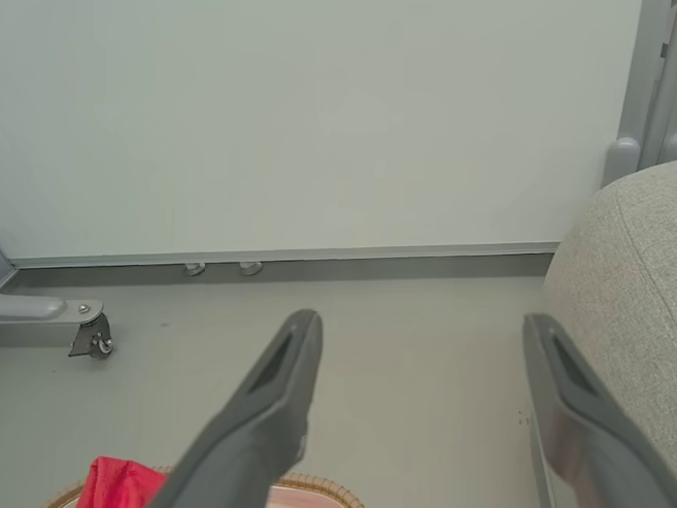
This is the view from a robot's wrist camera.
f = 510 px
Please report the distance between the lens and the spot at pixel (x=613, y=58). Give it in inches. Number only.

21.4

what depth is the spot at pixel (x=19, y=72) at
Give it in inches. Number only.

26.7

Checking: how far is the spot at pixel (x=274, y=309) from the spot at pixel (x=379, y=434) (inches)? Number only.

11.3

